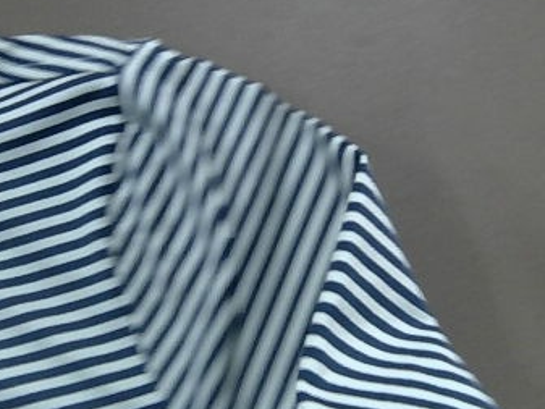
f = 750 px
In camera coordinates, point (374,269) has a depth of 20.1 centimeters.
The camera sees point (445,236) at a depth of 22.7 centimeters.
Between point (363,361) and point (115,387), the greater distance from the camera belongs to point (115,387).
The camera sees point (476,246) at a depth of 22.6 centimeters.
